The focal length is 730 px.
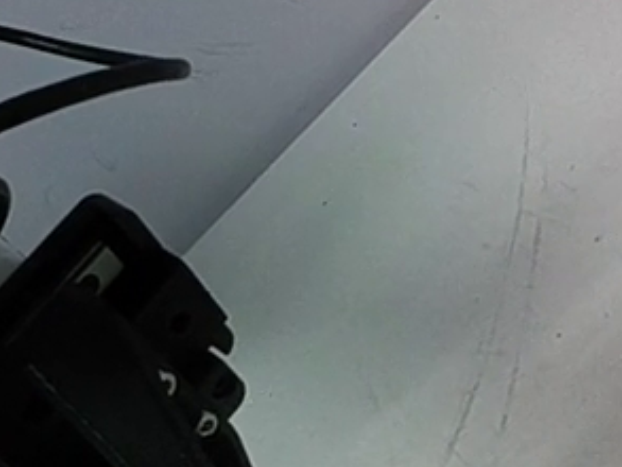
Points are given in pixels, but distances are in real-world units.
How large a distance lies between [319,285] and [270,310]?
0.154 feet

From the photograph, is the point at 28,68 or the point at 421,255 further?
the point at 28,68

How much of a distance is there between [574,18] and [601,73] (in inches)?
3.01

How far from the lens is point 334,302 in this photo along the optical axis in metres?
0.531

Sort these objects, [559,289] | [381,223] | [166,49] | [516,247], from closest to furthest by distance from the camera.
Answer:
[559,289] → [516,247] → [381,223] → [166,49]

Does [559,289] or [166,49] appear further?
[166,49]

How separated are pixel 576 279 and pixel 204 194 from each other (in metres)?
0.404

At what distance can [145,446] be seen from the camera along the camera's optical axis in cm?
13.4

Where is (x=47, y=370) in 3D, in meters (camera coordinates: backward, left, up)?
(-0.139, 0.053, -0.028)

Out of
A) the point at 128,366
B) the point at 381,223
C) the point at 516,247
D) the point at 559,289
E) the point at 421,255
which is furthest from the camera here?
the point at 381,223

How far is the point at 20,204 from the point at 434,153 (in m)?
0.378

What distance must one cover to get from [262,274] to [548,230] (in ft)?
0.830

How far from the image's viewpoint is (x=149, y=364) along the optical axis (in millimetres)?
145

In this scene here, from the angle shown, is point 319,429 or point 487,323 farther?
point 319,429

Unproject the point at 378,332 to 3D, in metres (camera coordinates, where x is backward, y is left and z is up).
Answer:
(-0.486, -0.046, -0.066)

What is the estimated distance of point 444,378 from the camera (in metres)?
0.430

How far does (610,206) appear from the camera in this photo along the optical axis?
1.381ft

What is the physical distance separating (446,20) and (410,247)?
0.255 meters

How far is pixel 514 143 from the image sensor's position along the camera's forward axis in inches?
19.95

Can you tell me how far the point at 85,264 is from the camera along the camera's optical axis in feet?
0.548

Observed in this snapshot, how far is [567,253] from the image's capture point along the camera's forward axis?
1.390 feet

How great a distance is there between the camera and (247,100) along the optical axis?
2.250 feet

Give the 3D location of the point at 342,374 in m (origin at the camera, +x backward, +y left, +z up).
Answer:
(-0.484, -0.022, -0.094)
